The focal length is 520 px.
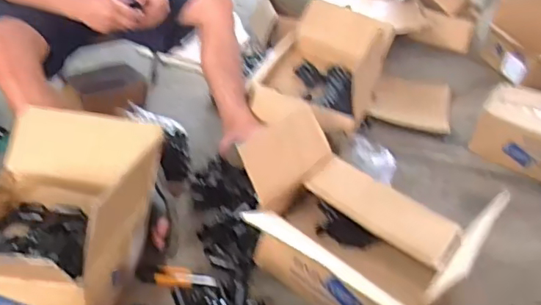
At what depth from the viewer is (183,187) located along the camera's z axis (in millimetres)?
1266

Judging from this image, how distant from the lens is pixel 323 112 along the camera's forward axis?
1.337 meters

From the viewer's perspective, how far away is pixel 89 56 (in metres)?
1.481

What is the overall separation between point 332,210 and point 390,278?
17.7cm

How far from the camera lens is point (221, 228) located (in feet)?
3.795

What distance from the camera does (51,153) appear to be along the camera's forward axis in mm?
1133

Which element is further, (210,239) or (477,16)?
(477,16)

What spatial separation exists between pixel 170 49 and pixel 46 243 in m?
0.789

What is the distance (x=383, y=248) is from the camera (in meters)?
1.097

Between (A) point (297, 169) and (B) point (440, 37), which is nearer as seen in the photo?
(A) point (297, 169)

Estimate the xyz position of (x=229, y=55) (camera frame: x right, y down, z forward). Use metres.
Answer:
(-0.113, -0.267, 1.418)

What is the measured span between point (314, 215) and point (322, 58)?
26.63 inches

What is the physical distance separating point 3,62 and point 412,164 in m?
1.108

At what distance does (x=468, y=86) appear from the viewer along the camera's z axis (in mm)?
2000

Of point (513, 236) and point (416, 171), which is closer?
point (513, 236)

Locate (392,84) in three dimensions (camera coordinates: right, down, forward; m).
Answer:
(0.443, -0.251, 1.908)

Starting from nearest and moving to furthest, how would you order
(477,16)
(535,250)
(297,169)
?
(297,169)
(535,250)
(477,16)

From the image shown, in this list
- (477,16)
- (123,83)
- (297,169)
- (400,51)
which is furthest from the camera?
(477,16)

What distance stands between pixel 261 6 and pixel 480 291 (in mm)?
1319

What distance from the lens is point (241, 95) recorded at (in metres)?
1.387

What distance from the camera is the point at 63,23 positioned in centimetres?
138.3

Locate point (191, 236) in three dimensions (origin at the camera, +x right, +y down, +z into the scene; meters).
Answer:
(-0.170, 0.178, 1.148)

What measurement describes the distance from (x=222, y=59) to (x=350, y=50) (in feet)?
1.430
